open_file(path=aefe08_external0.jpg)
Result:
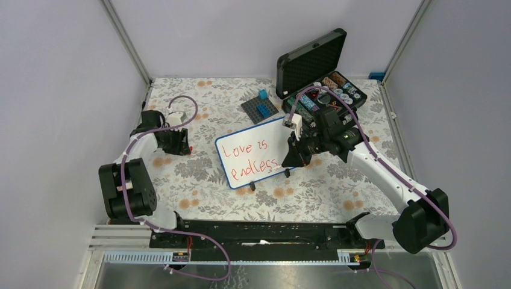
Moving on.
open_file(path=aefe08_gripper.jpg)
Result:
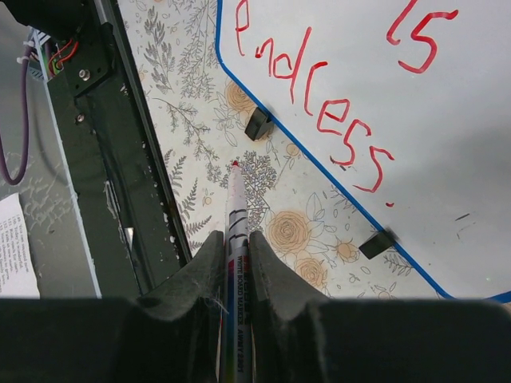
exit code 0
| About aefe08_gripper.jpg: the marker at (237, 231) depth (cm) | 14 |
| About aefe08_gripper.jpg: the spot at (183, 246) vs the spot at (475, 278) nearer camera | spot at (475, 278) |
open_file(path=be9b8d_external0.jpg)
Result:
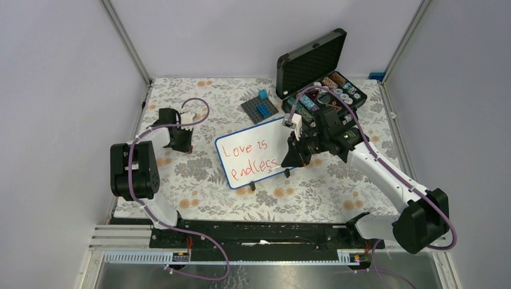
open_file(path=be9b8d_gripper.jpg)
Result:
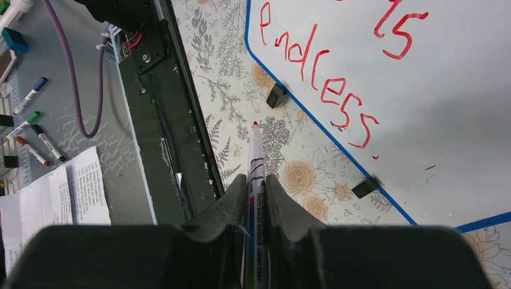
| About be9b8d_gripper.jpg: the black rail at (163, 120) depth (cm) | 42 |
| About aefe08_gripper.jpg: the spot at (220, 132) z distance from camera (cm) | 36 |
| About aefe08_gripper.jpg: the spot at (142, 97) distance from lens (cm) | 41 |
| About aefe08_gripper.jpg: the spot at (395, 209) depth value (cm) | 25 |
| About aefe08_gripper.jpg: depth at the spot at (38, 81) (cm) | 47 |
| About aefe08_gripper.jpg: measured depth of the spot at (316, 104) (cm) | 26 |
